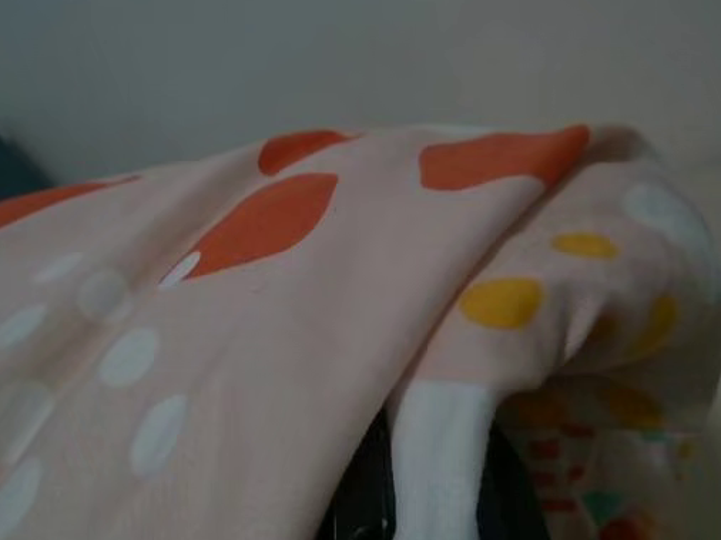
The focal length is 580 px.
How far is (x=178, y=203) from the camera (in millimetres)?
165

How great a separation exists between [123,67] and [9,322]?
767 millimetres

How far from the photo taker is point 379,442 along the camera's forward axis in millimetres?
77

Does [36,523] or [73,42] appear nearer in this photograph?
[36,523]

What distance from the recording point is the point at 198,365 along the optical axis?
10.0 cm

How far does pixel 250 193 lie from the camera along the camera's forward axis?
6.64 inches

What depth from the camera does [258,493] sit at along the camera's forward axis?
73 mm

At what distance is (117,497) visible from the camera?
8.8cm

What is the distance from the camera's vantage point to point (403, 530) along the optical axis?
0.07 meters

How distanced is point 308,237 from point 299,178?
0.112ft

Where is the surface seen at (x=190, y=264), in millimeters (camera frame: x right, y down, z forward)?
(-41, -1, 136)

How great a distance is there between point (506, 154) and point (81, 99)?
885mm

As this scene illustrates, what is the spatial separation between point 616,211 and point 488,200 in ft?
0.08

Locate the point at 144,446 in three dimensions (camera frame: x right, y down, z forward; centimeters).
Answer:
(-3.5, 2.9, 9.3)

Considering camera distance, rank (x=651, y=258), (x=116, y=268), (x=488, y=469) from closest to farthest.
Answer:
1. (x=488, y=469)
2. (x=651, y=258)
3. (x=116, y=268)

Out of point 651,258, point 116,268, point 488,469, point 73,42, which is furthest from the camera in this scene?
point 73,42

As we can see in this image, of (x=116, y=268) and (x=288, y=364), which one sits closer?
(x=288, y=364)

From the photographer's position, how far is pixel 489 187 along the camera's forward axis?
0.371ft

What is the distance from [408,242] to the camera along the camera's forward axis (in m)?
0.11

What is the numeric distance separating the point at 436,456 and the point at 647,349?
0.05 meters

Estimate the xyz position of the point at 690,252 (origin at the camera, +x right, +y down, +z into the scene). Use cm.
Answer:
(6.2, -0.3, 11.1)

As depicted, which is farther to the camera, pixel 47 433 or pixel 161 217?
pixel 161 217

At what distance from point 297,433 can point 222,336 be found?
3.2cm
